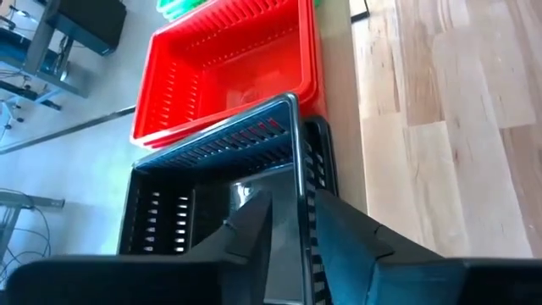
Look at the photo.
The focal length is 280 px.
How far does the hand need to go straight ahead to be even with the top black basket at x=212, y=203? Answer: 109 millimeters
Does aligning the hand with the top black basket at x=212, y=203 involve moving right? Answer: no
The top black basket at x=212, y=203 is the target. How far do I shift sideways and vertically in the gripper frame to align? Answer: left by 62 millimeters; down by 64 millimeters
